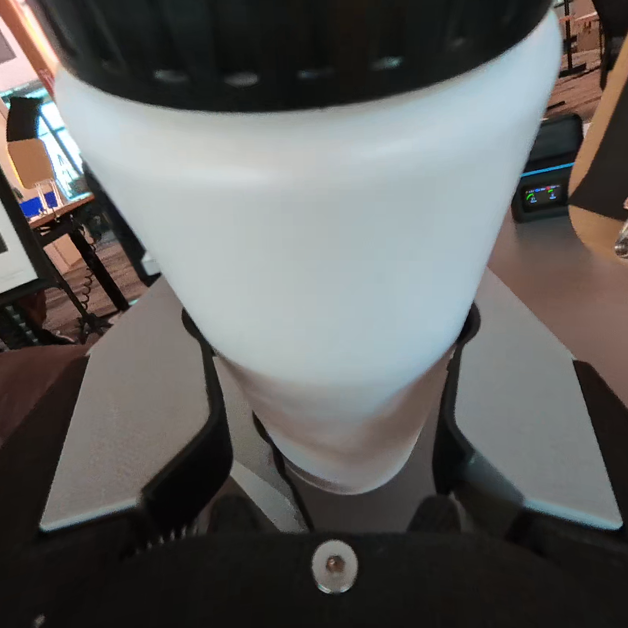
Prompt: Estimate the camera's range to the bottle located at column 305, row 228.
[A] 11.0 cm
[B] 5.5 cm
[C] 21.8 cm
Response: B

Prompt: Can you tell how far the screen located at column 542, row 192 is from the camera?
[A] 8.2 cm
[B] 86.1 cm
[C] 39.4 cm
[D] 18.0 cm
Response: C

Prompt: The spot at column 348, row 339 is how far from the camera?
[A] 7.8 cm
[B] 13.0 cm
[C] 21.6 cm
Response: A

